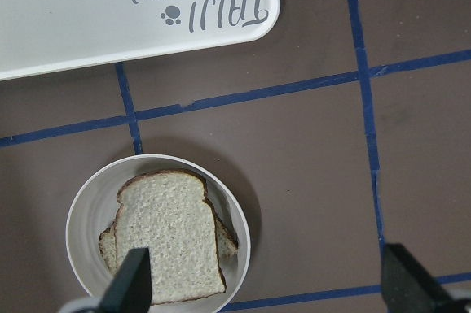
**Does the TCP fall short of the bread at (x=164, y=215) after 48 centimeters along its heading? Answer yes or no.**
No

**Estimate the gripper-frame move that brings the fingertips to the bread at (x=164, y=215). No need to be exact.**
It's 9 centimeters to the left, 6 centimeters down and 22 centimeters forward in the gripper's frame.

